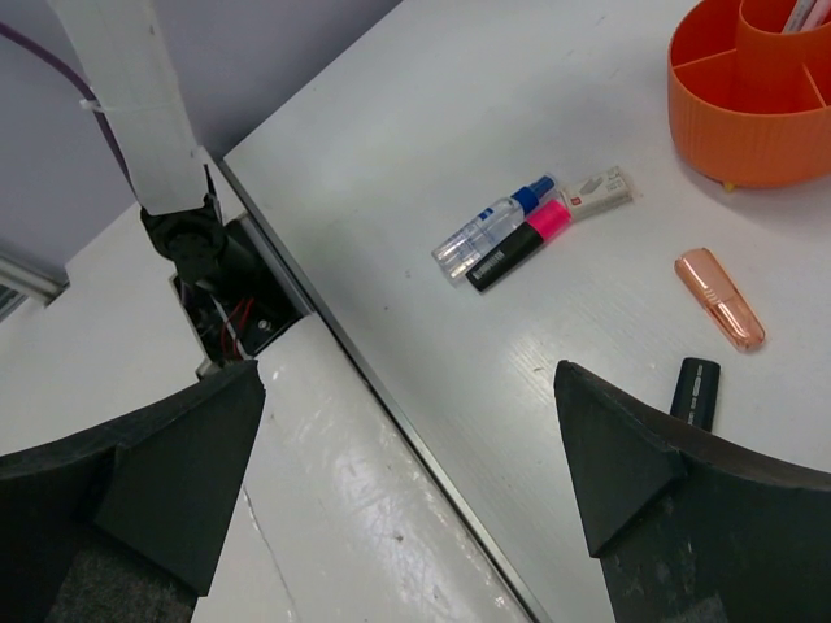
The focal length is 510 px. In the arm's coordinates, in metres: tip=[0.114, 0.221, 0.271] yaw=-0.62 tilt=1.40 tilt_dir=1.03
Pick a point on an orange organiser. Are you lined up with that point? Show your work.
Orange organiser: pixel (748, 83)
Going straight down, the gripper lands at: (566, 501)
Error right in the picture: about 0.176 m
Error up in the picture: about 0.258 m
Picture right, in the arm's axes = (cos(yaw), sin(yaw)) = (cos(-0.62), sin(-0.62)) = (0.814, -0.581)
Picture up, in the arm's axes = (-sin(yaw), cos(yaw)) = (0.581, 0.814)
Move = error right * picture right + error up * picture up = 0.176 * (0.814, -0.581) + 0.258 * (0.581, 0.814) = (0.293, 0.108) m
Goal = tip + move = (0.114, 0.221) + (0.293, 0.108) = (0.407, 0.329) m
Distance to move = sqrt(0.293^2 + 0.108^2) = 0.312 m
Lined up (within 0.02 m)? 0.312 >= 0.02, so no
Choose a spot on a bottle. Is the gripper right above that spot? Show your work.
Bottle: pixel (469, 245)
Going straight down, the gripper lands at: (566, 501)
Error right in the picture: about -0.054 m
Error up in the picture: about 0.217 m
Picture right, in the arm's axes = (cos(yaw), sin(yaw)) = (cos(-0.62), sin(-0.62)) = (0.814, -0.581)
Picture up, in the arm's axes = (-sin(yaw), cos(yaw)) = (0.581, 0.814)
Move = error right * picture right + error up * picture up = -0.054 * (0.814, -0.581) + 0.217 * (0.581, 0.814) = (0.082, 0.208) m
Goal = tip + move = (0.114, 0.221) + (0.082, 0.208) = (0.196, 0.429) m
Distance to move = sqrt(0.082^2 + 0.208^2) = 0.224 m
Lined up (within 0.02 m)? 0.224 >= 0.02, so no
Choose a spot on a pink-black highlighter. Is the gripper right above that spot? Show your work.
Pink-black highlighter: pixel (552, 217)
Going straight down, the gripper lands at: (566, 501)
Error right in the picture: about 0.020 m (measured parallel to the ground, though from here the point appears left of the landing spot)
Error up in the picture: about 0.233 m
Picture right, in the arm's axes = (cos(yaw), sin(yaw)) = (cos(-0.62), sin(-0.62)) = (0.814, -0.581)
Picture up, in the arm's axes = (-sin(yaw), cos(yaw)) = (0.581, 0.814)
Move = error right * picture right + error up * picture up = 0.020 * (0.814, -0.581) + 0.233 * (0.581, 0.814) = (0.152, 0.178) m
Goal = tip + move = (0.114, 0.221) + (0.152, 0.178) = (0.266, 0.399) m
Distance to move = sqrt(0.152^2 + 0.178^2) = 0.234 m
Lined up (within 0.02 m)? 0.234 >= 0.02, so no
